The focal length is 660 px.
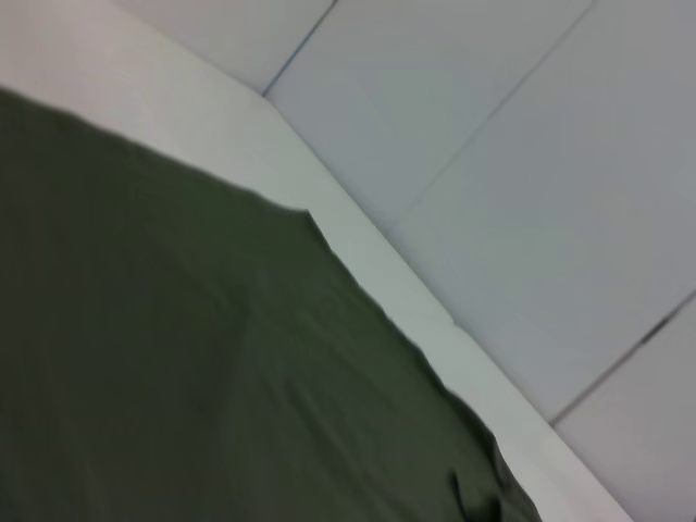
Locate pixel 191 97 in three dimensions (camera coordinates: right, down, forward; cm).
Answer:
(-20.0, -22.8, 89.8)

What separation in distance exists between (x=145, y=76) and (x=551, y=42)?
23.47 inches

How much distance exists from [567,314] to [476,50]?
1.467 ft

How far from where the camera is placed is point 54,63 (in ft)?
2.079

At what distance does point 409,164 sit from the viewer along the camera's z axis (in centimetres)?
109.9

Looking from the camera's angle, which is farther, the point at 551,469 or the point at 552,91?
the point at 552,91

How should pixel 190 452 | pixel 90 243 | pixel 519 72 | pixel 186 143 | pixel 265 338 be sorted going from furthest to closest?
pixel 519 72 > pixel 186 143 > pixel 265 338 > pixel 90 243 > pixel 190 452

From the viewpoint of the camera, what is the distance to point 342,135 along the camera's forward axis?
1178mm

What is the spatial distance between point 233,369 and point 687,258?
674 mm

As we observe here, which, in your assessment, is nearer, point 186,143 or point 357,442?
point 357,442

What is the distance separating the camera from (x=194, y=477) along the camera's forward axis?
330 mm

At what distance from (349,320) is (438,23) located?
66.6cm

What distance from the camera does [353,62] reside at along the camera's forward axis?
1186mm

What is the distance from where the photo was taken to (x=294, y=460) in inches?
15.80

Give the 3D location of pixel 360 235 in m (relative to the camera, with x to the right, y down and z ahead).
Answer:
(0.030, -0.045, 0.979)

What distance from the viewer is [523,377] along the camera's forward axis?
3.084ft

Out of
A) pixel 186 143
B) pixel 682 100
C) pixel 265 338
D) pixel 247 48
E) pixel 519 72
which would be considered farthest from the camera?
pixel 247 48

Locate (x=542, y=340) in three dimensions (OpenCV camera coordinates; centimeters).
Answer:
(28.4, 10.6, 93.7)

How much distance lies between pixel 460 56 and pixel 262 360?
0.777m

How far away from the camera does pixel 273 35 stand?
118.6 centimetres

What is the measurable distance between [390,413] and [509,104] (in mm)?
637

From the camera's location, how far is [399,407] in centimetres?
57.6
